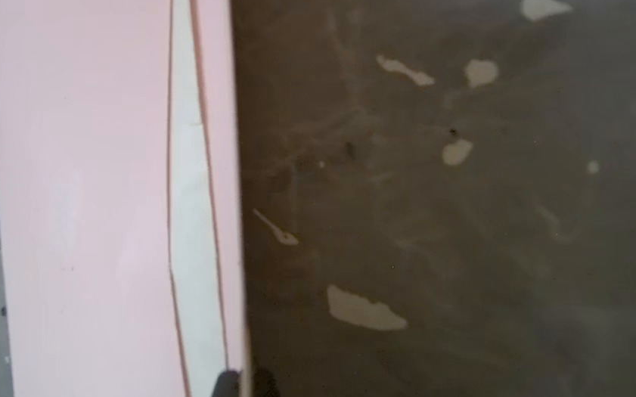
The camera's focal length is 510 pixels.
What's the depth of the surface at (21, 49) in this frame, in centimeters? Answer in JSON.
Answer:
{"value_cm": 14.4}
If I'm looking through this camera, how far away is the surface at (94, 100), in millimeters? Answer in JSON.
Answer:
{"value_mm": 132}
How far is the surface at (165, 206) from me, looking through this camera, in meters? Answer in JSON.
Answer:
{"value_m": 0.126}
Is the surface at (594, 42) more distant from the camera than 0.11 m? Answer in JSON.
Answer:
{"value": false}
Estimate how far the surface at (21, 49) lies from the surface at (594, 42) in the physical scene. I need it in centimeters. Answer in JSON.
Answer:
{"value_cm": 15.0}
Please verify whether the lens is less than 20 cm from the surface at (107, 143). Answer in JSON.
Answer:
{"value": true}
